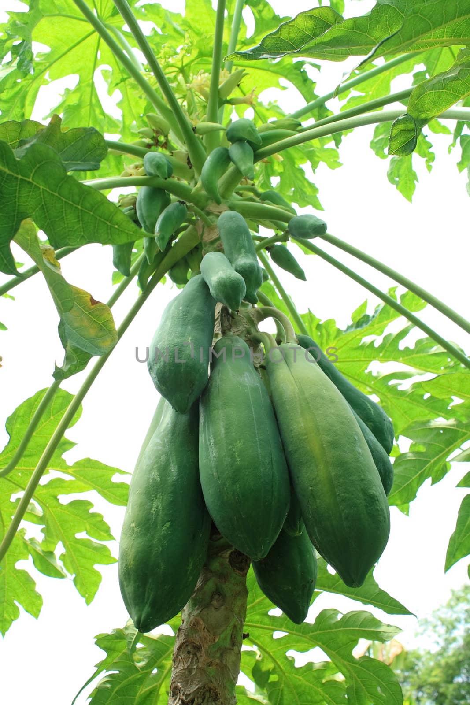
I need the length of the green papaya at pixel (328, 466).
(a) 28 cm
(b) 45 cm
a

